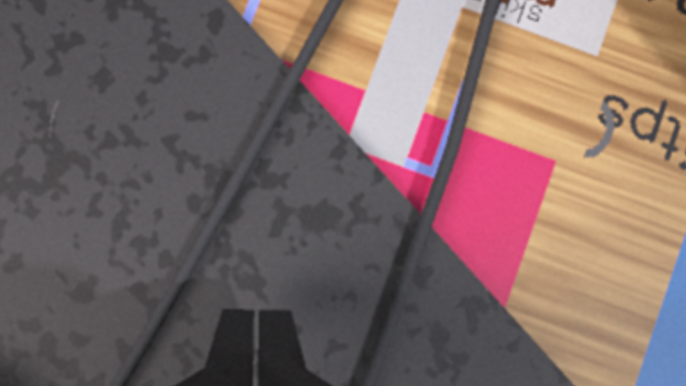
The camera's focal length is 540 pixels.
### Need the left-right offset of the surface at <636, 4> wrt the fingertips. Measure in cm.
9.5 to the right

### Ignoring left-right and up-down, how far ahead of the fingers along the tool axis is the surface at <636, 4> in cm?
5.1

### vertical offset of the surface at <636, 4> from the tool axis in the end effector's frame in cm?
5.9 up

